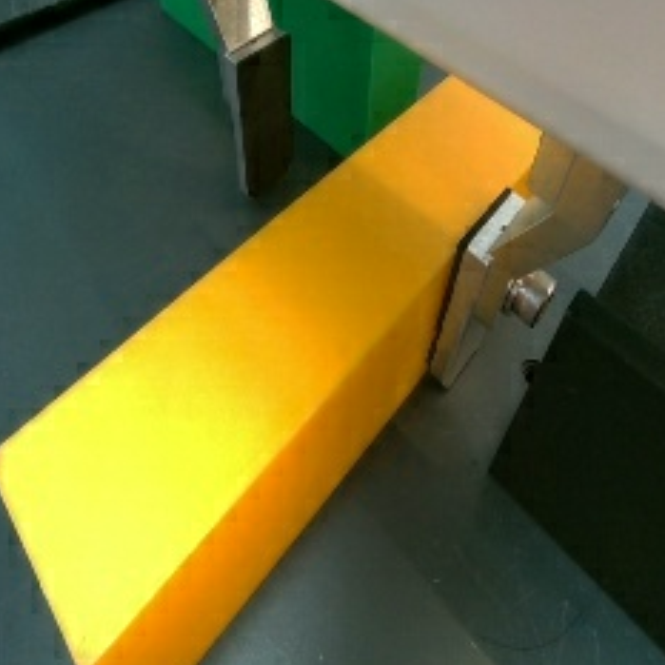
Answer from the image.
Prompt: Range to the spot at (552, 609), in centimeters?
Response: 10.3 cm from the camera.

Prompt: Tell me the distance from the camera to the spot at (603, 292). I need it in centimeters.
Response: Maybe 13.8 cm.

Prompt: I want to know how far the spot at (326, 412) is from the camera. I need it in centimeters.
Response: 8.7 cm or so.

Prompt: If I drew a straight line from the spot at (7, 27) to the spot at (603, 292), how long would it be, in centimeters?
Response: Approximately 29.0 cm.

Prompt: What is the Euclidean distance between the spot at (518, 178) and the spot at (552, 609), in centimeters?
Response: The distance is about 8.0 cm.

